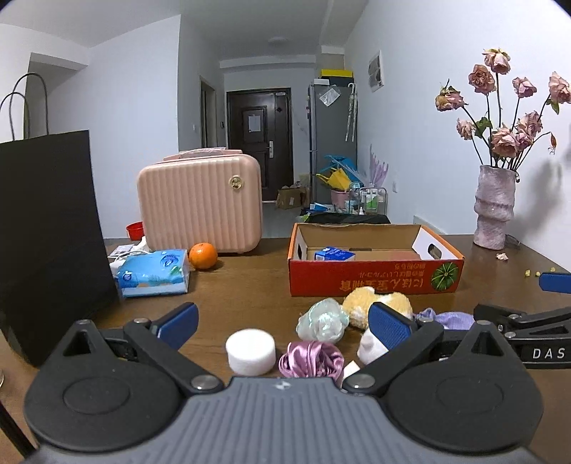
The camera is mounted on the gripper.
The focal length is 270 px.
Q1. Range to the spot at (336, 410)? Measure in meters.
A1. Maybe 0.05 meters.

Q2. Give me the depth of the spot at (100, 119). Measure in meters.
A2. 2.43 meters.

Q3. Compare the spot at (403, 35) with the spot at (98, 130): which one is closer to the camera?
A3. The spot at (403, 35) is in front.

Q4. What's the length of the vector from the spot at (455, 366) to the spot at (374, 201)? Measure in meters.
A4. That's roughly 2.14 meters.

